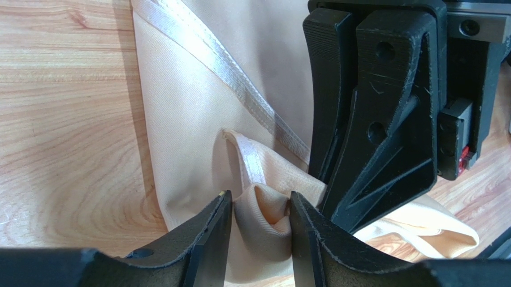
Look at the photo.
I need to move sideways to line up with the fabric @ (x=226, y=146), and the move is 20 mm to the left.
In the pointing direction, the distance still to close between the jaws and the fabric @ (x=226, y=146) is 34 mm.
